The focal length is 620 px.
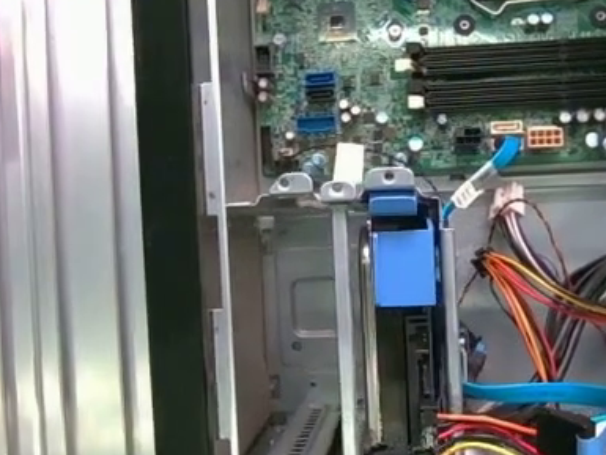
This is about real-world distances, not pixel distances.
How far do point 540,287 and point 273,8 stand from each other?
0.218 meters

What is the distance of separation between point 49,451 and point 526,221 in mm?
332

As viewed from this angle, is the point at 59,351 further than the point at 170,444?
Yes

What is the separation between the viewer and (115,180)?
403 millimetres

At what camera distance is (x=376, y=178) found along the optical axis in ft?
0.706

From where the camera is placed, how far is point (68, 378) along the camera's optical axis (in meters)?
0.407

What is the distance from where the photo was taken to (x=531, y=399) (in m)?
0.252

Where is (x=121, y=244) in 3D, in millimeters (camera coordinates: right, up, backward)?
(-113, -11, -402)

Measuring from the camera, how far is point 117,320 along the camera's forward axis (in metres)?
0.402

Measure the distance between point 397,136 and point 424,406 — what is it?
0.186m

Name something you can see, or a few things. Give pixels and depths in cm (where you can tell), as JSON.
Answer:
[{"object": "blue flat cable", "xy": [564, 394]}, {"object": "disk", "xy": [402, 328], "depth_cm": 22.0}]

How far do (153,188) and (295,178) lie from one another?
4.8cm

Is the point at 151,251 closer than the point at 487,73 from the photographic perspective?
Yes

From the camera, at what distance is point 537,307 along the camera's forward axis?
0.314m

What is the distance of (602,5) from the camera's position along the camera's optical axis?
0.337m

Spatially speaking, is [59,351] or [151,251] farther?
[59,351]

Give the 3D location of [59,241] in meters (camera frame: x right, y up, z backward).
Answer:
(-0.154, -0.009, -0.408)

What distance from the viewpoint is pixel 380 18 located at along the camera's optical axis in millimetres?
358
